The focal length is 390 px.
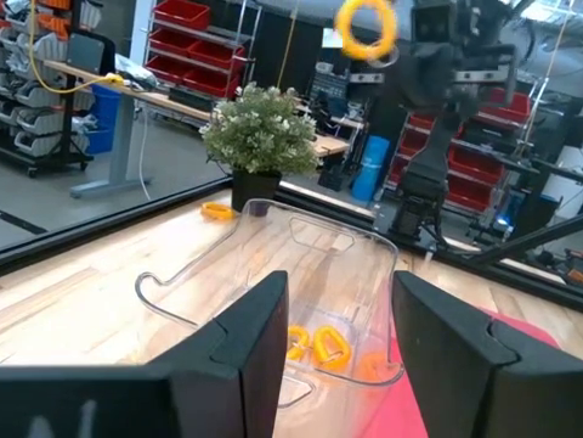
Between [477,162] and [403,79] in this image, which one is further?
[477,162]

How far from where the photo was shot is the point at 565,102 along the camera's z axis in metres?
3.63

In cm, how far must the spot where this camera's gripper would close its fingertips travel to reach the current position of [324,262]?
49.1

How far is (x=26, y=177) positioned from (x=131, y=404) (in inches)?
126.63

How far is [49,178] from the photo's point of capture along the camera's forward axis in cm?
278.0

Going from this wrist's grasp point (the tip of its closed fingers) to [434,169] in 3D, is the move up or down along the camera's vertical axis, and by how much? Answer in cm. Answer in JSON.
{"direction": "up", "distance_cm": 10.7}

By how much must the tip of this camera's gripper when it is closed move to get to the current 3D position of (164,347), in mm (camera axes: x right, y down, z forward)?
(-124, 91, 234)

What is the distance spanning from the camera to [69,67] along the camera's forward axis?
7.583ft

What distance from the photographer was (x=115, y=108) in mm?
3090

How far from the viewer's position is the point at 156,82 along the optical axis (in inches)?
96.55

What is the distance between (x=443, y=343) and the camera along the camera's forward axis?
0.07m

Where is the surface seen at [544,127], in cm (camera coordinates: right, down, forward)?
(221.4, -80.1, 333.0)

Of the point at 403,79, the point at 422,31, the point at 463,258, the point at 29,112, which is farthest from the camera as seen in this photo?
the point at 29,112

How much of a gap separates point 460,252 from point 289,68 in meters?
4.07

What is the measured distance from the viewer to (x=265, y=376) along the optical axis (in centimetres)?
7.6

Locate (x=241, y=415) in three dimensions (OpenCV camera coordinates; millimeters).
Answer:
(-8, 30, 61)

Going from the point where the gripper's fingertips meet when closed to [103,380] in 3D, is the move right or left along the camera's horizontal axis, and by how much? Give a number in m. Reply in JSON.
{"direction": "left", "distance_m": 0.031}

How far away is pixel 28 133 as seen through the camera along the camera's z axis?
8.565 feet

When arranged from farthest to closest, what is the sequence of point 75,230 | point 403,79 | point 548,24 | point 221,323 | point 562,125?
point 548,24, point 562,125, point 75,230, point 403,79, point 221,323

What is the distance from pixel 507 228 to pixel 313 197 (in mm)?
3213

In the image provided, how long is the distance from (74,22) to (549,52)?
163.79 inches

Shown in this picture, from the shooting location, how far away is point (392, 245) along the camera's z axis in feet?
2.35

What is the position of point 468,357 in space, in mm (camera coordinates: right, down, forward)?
(30, 23, 64)

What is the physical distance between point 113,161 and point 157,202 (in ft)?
7.94

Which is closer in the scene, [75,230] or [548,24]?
[75,230]

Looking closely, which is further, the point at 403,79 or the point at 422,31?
the point at 422,31

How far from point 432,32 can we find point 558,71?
4.42 metres
